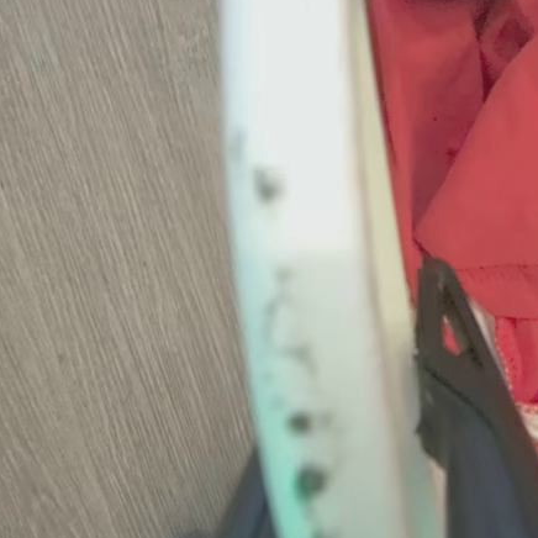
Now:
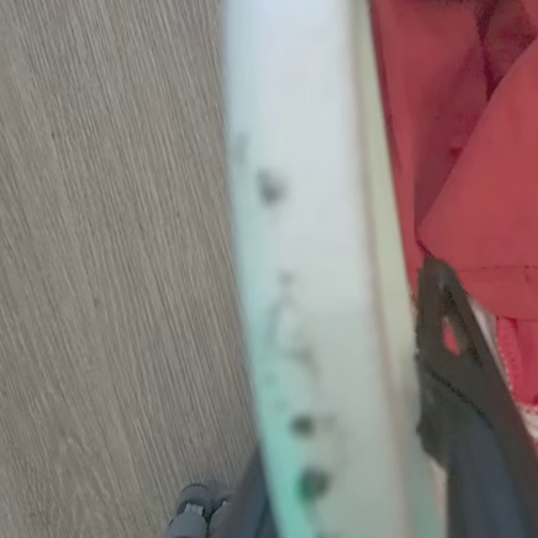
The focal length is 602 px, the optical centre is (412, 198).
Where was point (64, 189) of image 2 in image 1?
[19, 242]
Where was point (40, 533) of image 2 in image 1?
out of view
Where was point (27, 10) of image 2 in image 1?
out of view
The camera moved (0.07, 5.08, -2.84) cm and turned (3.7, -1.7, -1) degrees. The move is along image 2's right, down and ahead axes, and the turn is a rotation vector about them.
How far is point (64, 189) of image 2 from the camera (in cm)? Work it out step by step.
Same point in image 1: (19, 242)
Lens distortion: too large to triangulate
Estimated depth ≈ 38.4 cm
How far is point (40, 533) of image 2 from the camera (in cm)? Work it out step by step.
Same point in image 1: out of view, so can't triangulate
Estimated depth ≈ 41.8 cm
